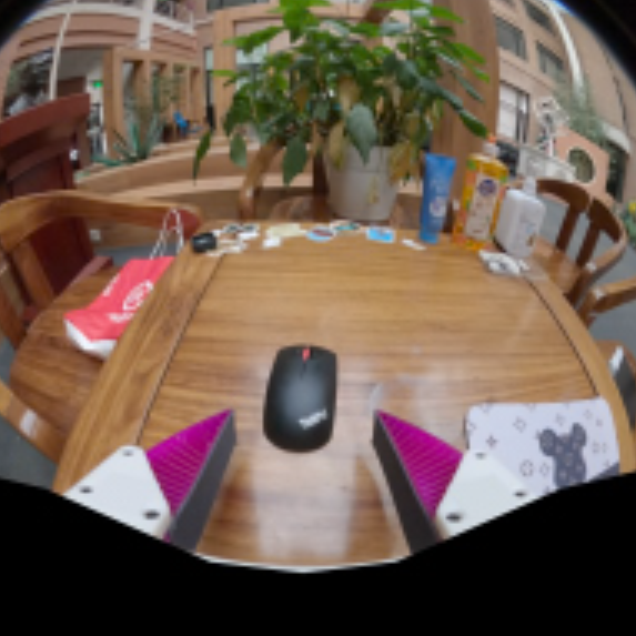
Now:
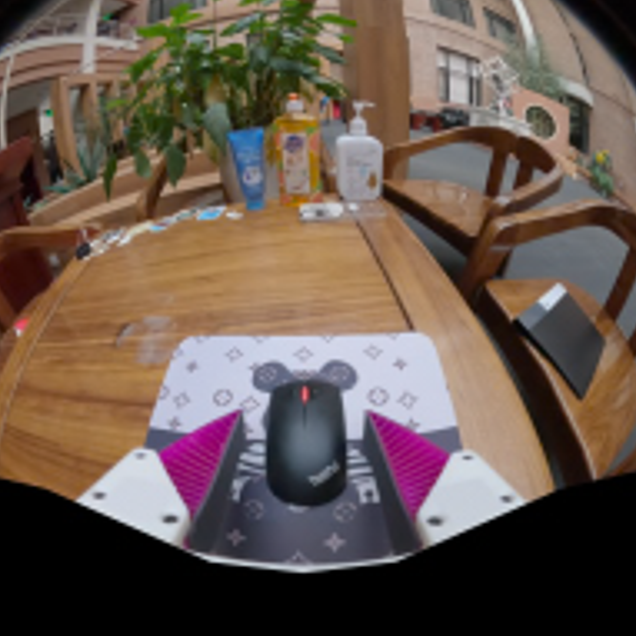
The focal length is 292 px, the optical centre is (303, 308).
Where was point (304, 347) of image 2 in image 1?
[558, 414]
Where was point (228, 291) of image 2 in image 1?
[477, 348]
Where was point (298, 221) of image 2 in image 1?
[484, 269]
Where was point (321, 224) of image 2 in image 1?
[506, 278]
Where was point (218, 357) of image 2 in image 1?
[509, 428]
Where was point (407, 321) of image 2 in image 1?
[594, 389]
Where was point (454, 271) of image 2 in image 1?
hidden
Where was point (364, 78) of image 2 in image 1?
hidden
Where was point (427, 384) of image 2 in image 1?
[609, 435]
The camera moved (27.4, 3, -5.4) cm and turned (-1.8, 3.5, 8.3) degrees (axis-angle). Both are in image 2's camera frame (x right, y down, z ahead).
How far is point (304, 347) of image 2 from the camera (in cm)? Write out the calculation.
Same point in image 1: (558, 414)
Lens distortion: too large to triangulate
Depth: about 27.3 cm
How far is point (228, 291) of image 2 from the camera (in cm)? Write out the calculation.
Same point in image 1: (477, 348)
Lens distortion: too large to triangulate
Depth: about 35.1 cm
